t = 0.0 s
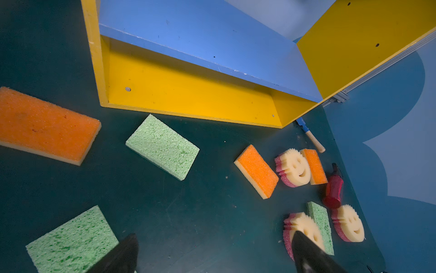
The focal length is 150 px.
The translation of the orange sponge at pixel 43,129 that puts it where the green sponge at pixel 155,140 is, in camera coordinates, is 12.7 cm right, 1.1 cm down and 6.7 cm forward.
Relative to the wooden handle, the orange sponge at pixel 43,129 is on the left in the image.
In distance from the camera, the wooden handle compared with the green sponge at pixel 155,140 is farther.
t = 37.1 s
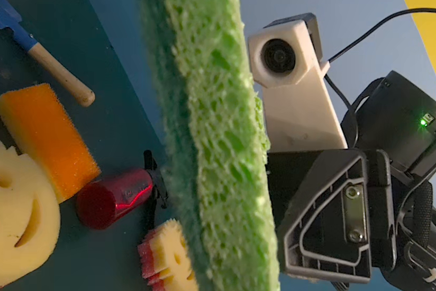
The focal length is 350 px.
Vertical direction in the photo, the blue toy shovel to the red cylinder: down.
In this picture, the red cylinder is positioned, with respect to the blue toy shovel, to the right.
